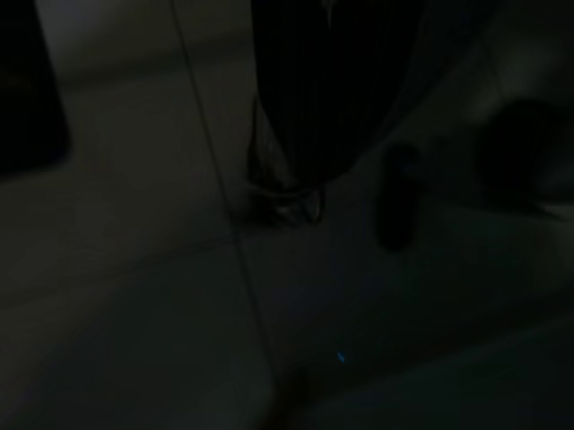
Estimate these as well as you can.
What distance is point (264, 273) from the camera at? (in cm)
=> 59.0 cm
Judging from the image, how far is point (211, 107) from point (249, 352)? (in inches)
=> 16.2 in
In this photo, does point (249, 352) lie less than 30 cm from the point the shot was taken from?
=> no
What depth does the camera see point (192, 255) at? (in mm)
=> 581 mm
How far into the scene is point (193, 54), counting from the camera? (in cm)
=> 59.7 cm
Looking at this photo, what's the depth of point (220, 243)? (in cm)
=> 58.5 cm
